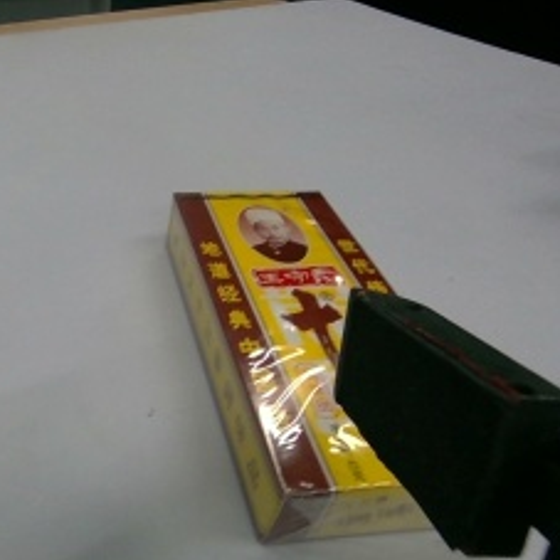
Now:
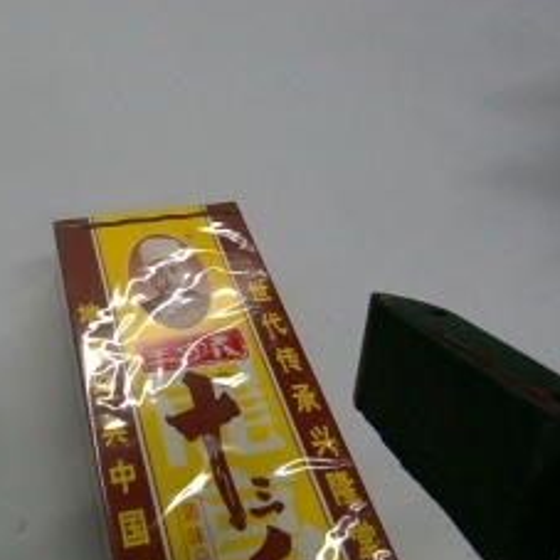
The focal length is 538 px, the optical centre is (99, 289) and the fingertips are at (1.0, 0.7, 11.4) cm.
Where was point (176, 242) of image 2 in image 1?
[275, 212]
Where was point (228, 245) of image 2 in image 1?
[317, 216]
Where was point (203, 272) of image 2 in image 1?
[299, 231]
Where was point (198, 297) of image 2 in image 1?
[297, 245]
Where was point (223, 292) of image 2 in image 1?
[317, 243]
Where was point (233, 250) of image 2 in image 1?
[321, 219]
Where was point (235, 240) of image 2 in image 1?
[323, 214]
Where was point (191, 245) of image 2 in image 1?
[287, 214]
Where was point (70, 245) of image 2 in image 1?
[189, 208]
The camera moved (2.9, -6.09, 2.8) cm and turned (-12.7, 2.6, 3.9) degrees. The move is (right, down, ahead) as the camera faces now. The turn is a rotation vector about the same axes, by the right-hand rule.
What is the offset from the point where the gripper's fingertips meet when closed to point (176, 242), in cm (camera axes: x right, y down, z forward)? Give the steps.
In image 1: (275, 212)
Lens distortion: small
Without the rotation = (275, 212) rotated by (12.7, -2.6, -3.9) degrees = (248, 74)
Parallax in y = 74 − 242 = -168 px
Pixels from centre = 74 − 289 = -215 px
Depth = (focal length × move down − pixels from centre × move ahead) / parallax = (538 × (-6.09) − (-215) × 2.8) / (-168) = (-3276.42 − (-602)) / (-168) = -2674.42 / (-168) = 15.9 cm
Right of the camera = (x − centre x) × depth / focal length = (176 − 99) × 15.9 / 538 = 2.3 cm
Down from the camera = (y − centre y) × depth / focal length = (242 − 289) × 15.9 / 538 = -1.4 cm
From the fingertips = (right, down, depth) − fingertips = (2.3, -1.4, 15.9) − (1.0, 0.7, 11.4) = (1.3, -2.1, 4.5) cm
Between the fingers? no
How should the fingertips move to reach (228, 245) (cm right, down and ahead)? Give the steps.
In image 1: (317, 216)
Lens distortion: small
Without the rotation = (317, 216) rotated by (12.7, -2.6, -3.9) degrees = (291, 76)
Parallax in y = 76 − 245 = -169 px
Pixels from centre = 76 − 289 = -213 px
Depth = (focal length × move down − pixels from centre × move ahead) / parallax = (538 × (-6.09) − (-213) × 2.8) / (-169) = (-3276.42 − (-596.4)) / (-169) = -2680.02 / (-169) = 15.9 cm
Right of the camera = (x − centre x) × depth / focal length = (228 − 99) × 15.9 / 538 = 3.8 cm
Down from the camera = (y − centre y) × depth / focal length = (245 − 289) × 15.9 / 538 = -1.3 cm
From the fingertips = (right, down, depth) − fingertips = (3.8, -1.3, 15.9) − (1.0, 0.7, 11.4) = (2.8, -2.0, 4.5) cm
Between the fingers? no
